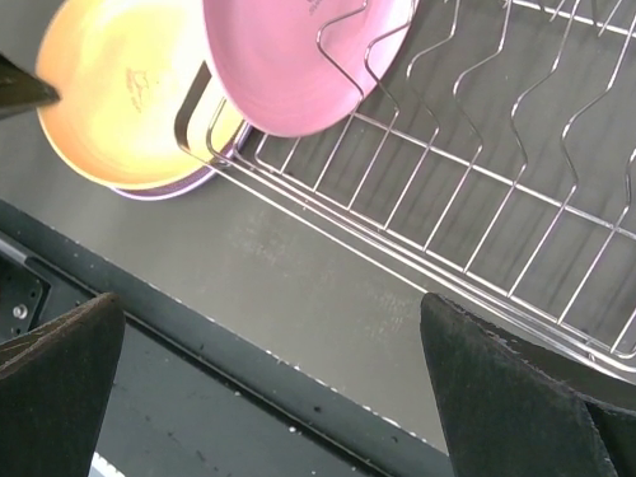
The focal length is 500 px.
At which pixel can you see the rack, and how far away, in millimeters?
(513, 181), 344 millimeters

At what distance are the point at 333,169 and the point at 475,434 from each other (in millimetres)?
294

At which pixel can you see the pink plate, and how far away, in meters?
(297, 28), 0.307 meters

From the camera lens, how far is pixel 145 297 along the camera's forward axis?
0.448m

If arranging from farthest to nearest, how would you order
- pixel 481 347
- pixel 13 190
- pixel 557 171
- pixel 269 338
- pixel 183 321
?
pixel 13 190, pixel 183 321, pixel 269 338, pixel 557 171, pixel 481 347

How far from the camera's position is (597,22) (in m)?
0.337

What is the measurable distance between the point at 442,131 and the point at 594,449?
0.316 metres

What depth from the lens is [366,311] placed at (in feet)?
1.209

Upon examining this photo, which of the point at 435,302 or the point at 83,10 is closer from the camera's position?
the point at 435,302

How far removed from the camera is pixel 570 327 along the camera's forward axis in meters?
0.320

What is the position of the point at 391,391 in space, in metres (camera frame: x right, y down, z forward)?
(0.051, 0.108, 0.356)

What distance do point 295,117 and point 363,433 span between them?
23.5 centimetres

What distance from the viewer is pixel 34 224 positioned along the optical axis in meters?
0.503

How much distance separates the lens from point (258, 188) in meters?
0.410

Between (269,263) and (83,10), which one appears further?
(83,10)

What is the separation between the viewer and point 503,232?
34.2cm

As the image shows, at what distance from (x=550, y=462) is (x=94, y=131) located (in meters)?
0.446

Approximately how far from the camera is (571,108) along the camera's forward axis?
1.104 feet

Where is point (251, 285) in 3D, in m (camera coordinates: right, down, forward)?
(-0.055, 0.038, 0.403)
